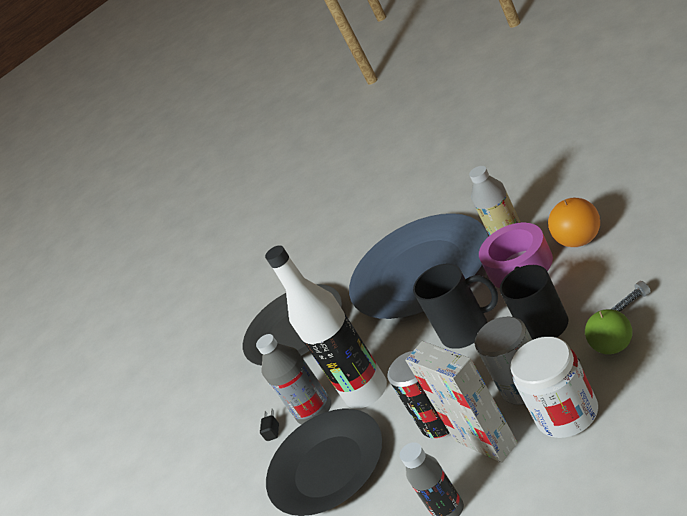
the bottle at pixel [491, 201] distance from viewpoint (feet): 5.0
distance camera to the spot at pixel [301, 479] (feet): 4.5
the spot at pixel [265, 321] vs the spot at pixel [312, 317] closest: spot at pixel [312, 317]
